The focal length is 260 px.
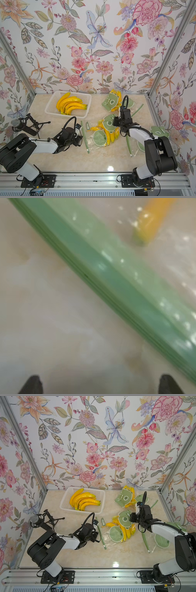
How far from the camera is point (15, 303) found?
0.385 feet

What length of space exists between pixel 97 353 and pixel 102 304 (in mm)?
19

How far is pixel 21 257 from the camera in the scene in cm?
12.0

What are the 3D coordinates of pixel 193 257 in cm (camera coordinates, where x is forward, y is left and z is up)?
(11.8, -4.4, 1.7)

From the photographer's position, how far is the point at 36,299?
117mm

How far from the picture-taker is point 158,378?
0.366ft

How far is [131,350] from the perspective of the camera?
11.3 centimetres

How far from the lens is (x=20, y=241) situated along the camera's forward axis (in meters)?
0.122

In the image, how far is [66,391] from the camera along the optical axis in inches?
4.38

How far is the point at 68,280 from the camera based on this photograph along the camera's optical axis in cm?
11.9

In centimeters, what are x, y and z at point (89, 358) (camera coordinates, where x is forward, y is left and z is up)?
(11.3, 0.3, -2.3)

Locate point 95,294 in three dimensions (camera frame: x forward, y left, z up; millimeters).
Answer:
(117, 1, 2)

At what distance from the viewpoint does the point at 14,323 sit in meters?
0.116

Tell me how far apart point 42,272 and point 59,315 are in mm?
20
